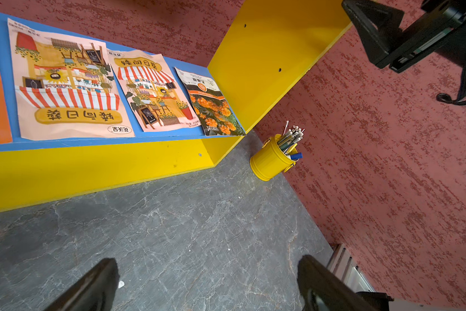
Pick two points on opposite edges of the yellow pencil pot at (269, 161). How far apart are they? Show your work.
True span ≈ 9.0 cm
Edges: (263, 146), (278, 173)
Apparent span = √((278 - 263)² + (173 - 146)²) = 31 px
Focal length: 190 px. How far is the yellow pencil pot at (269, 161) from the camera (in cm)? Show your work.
Distance = focal length · true span / apparent span = 190 · 9.0 / 31 = 55.2 cm
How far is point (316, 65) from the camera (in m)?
0.62
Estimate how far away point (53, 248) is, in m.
0.26
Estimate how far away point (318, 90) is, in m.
0.63
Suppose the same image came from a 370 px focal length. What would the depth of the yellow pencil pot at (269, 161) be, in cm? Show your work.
Distance = focal length · true span / apparent span = 370 · 9.0 / 31 = 107.4 cm
